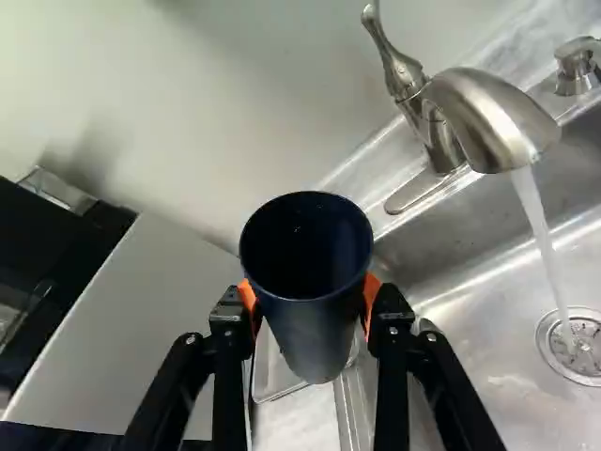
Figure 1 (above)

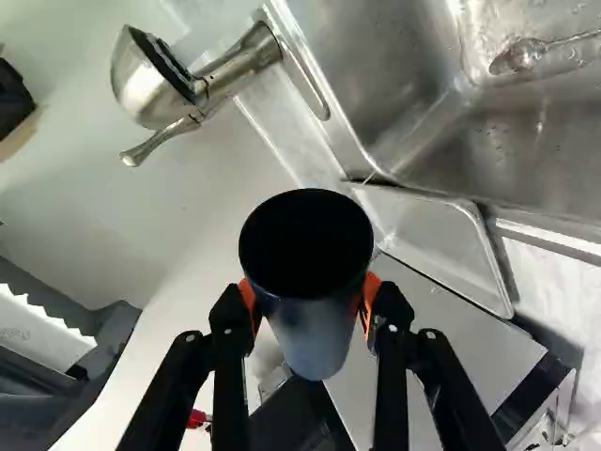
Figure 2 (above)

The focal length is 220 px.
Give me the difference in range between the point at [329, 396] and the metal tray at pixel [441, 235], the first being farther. The point at [329, 396] is more remote from the camera than the metal tray at pixel [441, 235] by 2.6 inches.
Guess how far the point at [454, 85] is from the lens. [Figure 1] The point at [454, 85] has a depth from the camera of 6.6 inches.
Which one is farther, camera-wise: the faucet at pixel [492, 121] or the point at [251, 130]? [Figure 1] Between the faucet at pixel [492, 121] and the point at [251, 130], the object deeper in the scene is the point at [251, 130].
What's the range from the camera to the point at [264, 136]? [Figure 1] The point at [264, 136] lies at roughly 17.3 inches from the camera.
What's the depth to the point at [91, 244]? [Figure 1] The distance from the camera to the point at [91, 244] is 13.9 inches.
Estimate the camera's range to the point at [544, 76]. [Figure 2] From where the picture was taken, the point at [544, 76] is about 11.0 inches away.
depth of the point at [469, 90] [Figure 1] The range from the camera to the point at [469, 90] is 6.3 inches.
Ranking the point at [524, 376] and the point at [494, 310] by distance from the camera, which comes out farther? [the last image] Between the point at [494, 310] and the point at [524, 376], the one that lies farther from the camera is the point at [494, 310].
